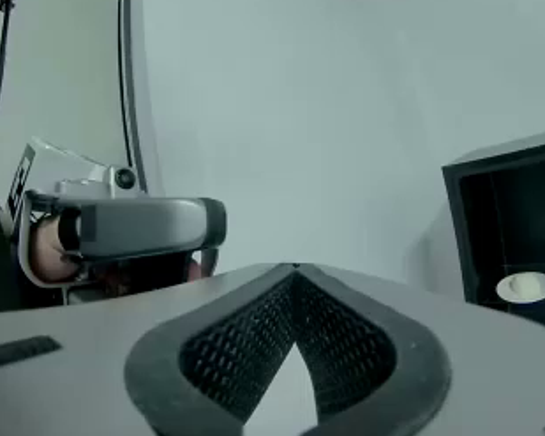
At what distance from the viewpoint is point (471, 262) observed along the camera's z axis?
23.03 inches

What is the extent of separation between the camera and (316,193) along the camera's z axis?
2.747 feet

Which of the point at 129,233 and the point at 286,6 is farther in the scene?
the point at 286,6

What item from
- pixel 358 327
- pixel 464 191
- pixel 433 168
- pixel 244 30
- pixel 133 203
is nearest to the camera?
pixel 358 327

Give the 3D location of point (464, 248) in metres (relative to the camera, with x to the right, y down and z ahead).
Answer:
(0.472, 0.101, 0.590)

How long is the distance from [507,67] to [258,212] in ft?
3.39

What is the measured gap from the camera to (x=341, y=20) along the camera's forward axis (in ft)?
3.05

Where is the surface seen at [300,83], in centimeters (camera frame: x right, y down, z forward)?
(9.3, -45.0, 81.8)

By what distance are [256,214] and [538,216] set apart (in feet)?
2.85

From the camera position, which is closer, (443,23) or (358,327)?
(358,327)

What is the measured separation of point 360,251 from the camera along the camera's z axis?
91.7cm

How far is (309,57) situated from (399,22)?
524 millimetres

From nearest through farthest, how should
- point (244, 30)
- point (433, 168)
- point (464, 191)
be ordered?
point (464, 191) → point (244, 30) → point (433, 168)

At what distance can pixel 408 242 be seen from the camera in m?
1.04

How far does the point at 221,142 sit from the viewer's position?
27.25 inches

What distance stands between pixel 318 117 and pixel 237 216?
439mm

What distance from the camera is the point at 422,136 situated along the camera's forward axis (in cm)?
99.7

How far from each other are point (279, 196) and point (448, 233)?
78.4cm

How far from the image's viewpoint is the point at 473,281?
1.952 ft

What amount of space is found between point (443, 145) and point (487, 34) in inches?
19.24

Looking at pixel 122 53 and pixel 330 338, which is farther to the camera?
pixel 122 53

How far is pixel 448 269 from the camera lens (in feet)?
3.49

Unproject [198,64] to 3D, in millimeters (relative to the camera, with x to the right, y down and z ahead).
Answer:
(-220, -418, 652)
